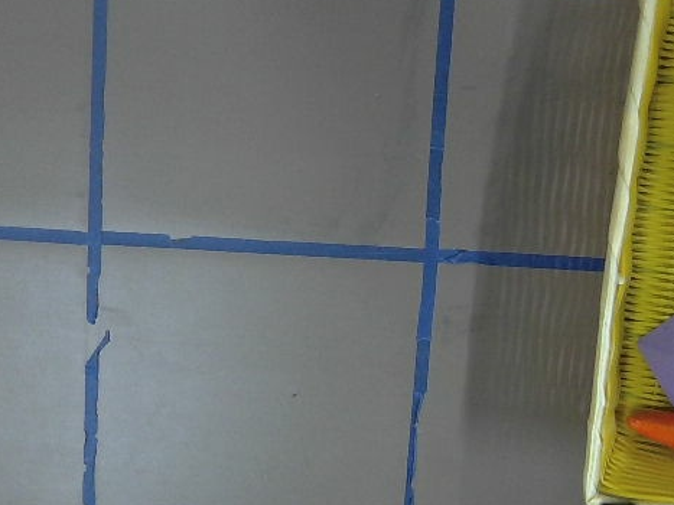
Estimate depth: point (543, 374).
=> 48.4 cm
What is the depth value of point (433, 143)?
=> 47.4 cm
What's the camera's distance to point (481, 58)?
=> 46.9 cm
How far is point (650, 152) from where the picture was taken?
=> 46.4 cm
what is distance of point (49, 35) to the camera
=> 47.6 cm
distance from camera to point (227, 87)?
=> 47.5 cm
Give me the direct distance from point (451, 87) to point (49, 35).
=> 28.3 cm
